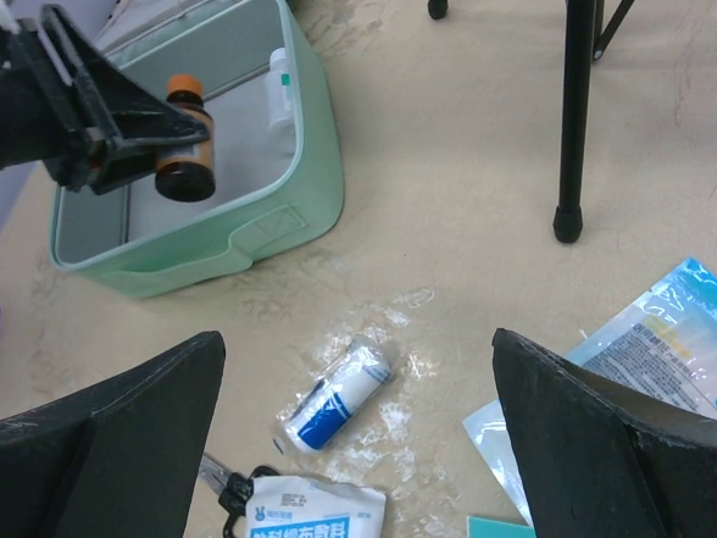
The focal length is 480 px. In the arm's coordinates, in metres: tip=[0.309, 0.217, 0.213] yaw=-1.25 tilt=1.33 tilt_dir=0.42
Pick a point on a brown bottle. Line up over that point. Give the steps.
Brown bottle: pixel (185, 167)
Going straight down, the gripper lands at: (472, 425)
Error right in the picture: about -0.171 m
Error up in the picture: about 0.180 m
Picture right, in the arm's axes = (cos(yaw), sin(yaw)) = (cos(-1.25), sin(-1.25)) = (0.315, -0.949)
Picture up, in the arm's axes = (-sin(yaw), cos(yaw)) = (0.949, 0.315)
Move = error right * picture right + error up * picture up = -0.171 * (0.315, -0.949) + 0.180 * (0.949, 0.315) = (0.117, 0.219) m
Target = tip + move = (0.309, 0.217) + (0.117, 0.219) = (0.426, 0.436) m
Length of the move = sqrt(0.117^2 + 0.219^2) = 0.248 m
Already lined up (within 0.02 m)? 0.248 >= 0.02, so no
